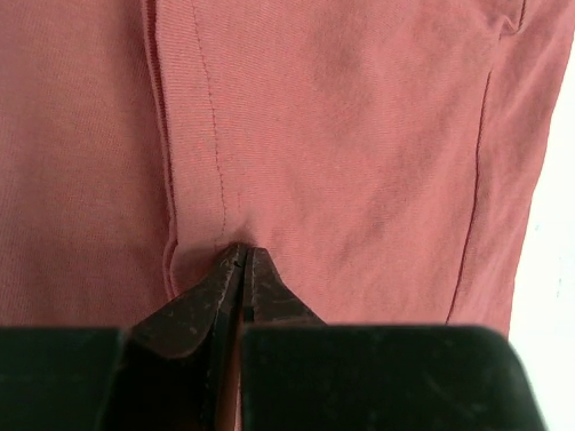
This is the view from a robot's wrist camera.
relative depth the rose-red t-shirt at pixel (362, 100) wrt the spot at pixel (190, 121): 0.04m.
the spot at pixel (257, 224) camera distance: 0.15m.
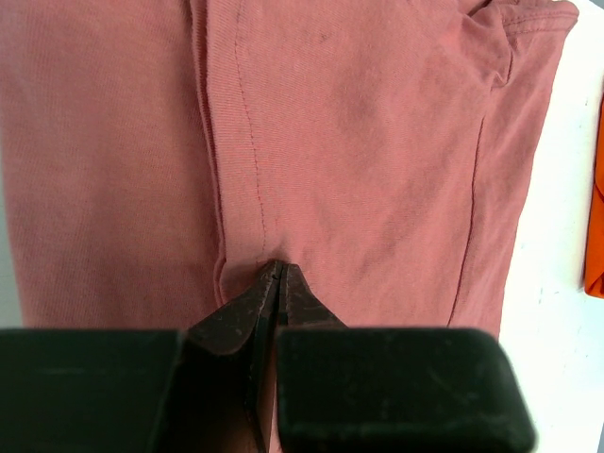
relative depth the rose-red t-shirt at pixel (377, 152) wrt the spot at pixel (37, 299): 0.06m.
the spot at pixel (350, 335) camera distance: 0.03m.
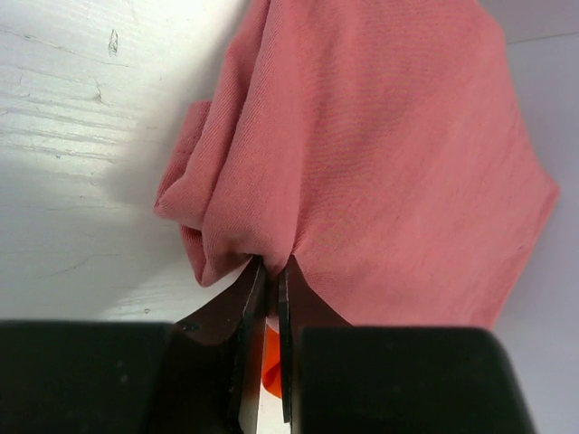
relative depth the rose-red t-shirt at pixel (380, 163) wrt the spot at pixel (99, 40): 0.06m.
the spot at pixel (69, 102) camera distance: 0.11m.
